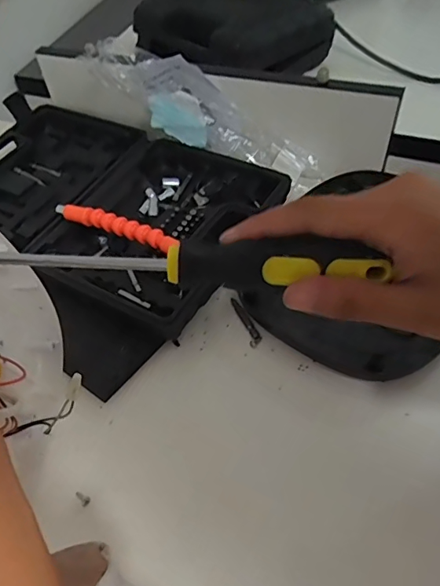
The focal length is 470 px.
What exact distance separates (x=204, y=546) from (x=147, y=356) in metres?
0.157

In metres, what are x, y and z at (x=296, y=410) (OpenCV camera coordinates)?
(0.057, 0.088, 0.343)

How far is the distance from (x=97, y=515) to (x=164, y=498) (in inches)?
1.90

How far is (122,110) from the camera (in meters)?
0.538

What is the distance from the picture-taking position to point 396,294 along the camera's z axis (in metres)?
0.201

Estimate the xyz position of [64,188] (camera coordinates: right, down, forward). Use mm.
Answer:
(-168, -109, 519)

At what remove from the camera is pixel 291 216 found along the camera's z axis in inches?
8.42

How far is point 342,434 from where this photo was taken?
0.333 m

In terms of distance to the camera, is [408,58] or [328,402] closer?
[328,402]

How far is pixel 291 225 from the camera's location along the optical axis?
215 millimetres

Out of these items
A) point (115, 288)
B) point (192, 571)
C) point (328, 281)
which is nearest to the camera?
point (328, 281)

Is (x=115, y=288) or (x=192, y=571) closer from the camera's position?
(x=192, y=571)

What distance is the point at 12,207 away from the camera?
49.8 cm

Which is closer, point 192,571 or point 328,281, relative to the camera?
point 328,281

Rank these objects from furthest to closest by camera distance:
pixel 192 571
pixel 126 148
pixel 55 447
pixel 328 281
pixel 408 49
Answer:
pixel 408 49, pixel 126 148, pixel 55 447, pixel 192 571, pixel 328 281

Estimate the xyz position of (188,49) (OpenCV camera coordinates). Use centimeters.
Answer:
(-3.8, -28.2, 60.6)

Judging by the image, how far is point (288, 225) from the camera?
0.707 ft

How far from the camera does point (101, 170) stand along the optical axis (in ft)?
1.736

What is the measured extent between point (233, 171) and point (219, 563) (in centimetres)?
35.9

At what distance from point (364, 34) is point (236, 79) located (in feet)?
1.520

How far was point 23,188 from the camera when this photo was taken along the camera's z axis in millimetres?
517

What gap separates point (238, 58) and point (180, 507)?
0.489 m

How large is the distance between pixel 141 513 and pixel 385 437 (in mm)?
182
